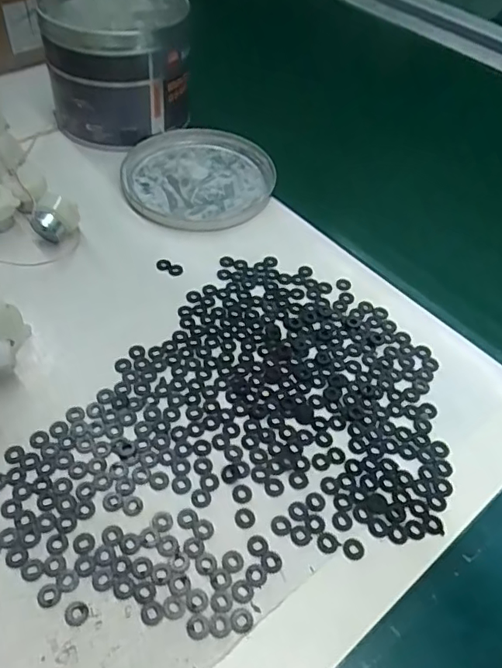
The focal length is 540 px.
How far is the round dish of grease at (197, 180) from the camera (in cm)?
47.5
